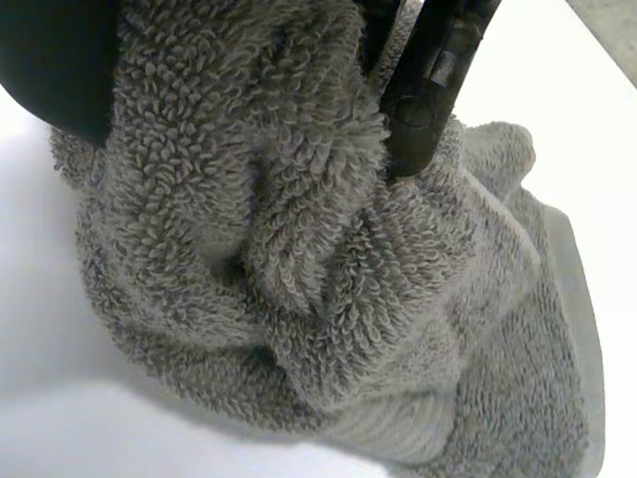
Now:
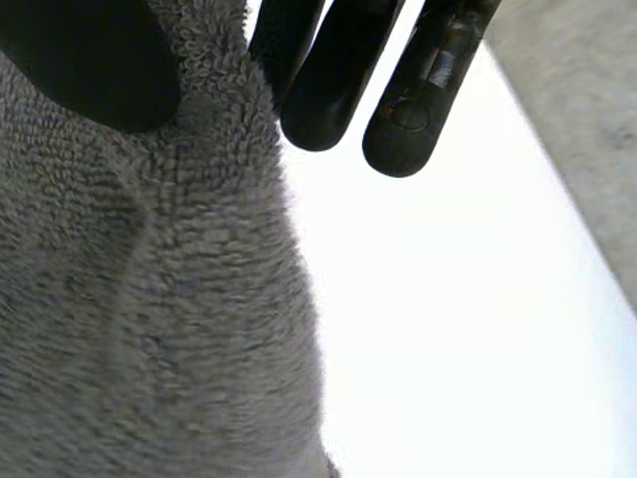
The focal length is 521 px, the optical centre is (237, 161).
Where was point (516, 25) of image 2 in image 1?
out of view
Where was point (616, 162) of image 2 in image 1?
out of view
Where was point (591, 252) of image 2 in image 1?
out of view
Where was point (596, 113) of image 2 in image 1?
out of view
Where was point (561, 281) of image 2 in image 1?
out of view
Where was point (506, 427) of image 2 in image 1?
out of view
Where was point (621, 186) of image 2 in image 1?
out of view
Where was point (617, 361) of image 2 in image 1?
out of view
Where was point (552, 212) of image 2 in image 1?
out of view
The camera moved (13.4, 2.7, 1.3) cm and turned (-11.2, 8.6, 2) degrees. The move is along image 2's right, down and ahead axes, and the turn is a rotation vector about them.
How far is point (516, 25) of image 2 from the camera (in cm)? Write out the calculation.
Match in image 1: out of view, so can't triangulate
Estimated depth ≈ 60.6 cm
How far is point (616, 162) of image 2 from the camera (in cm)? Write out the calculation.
Match in image 1: out of view, so can't triangulate
Estimated depth ≈ 54.7 cm
